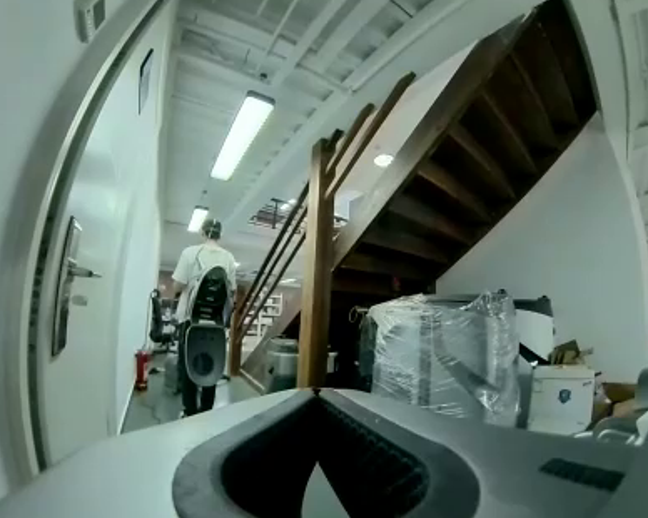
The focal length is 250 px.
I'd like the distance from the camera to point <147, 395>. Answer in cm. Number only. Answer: 239.2
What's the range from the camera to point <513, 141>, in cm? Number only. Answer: 171.6
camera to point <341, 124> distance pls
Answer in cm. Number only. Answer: 220.3
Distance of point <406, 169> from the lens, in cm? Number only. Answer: 167.1
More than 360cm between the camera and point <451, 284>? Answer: nope
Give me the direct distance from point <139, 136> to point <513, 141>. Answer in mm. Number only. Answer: 2677
